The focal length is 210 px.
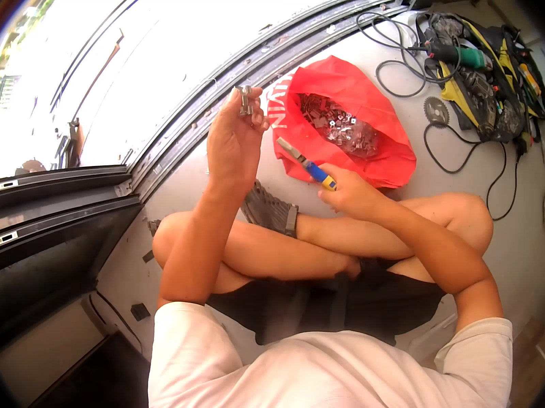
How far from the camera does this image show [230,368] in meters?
0.22

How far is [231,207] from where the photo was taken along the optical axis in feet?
0.95

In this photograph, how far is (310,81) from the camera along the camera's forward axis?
1.283ft

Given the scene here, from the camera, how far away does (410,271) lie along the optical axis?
34.4 centimetres

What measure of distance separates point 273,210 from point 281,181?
0.11m

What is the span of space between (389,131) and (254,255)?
40.3cm

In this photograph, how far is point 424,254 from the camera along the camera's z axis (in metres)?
0.26

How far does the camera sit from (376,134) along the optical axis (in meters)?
0.46

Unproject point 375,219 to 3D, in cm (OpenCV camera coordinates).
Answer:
(15.4, 2.3, 28.7)

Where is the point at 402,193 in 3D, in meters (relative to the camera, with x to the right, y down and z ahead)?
(0.349, -0.030, 0.486)

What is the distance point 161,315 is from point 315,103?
1.902 ft

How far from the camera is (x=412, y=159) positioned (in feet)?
1.36

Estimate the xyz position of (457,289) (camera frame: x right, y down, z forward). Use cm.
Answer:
(29.6, 13.5, 21.5)

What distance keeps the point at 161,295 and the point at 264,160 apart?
40.9 cm

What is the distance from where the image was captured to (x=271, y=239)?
428mm

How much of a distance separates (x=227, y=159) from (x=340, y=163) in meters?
0.23

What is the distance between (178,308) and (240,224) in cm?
21.5

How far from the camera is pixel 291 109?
0.43 m
